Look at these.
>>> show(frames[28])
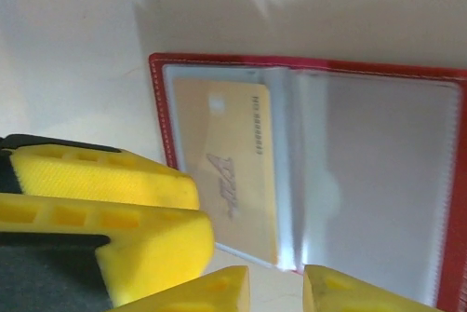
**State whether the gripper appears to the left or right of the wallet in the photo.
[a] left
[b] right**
a

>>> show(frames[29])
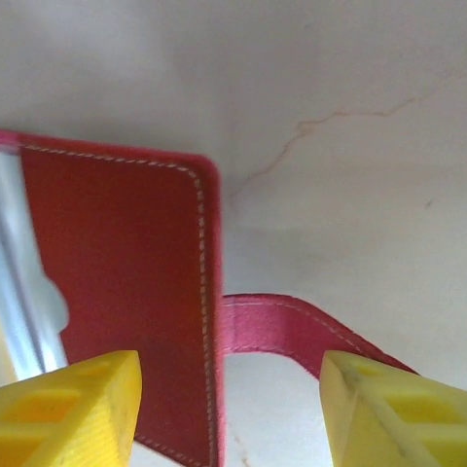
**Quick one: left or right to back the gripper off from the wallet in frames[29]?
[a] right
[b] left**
a

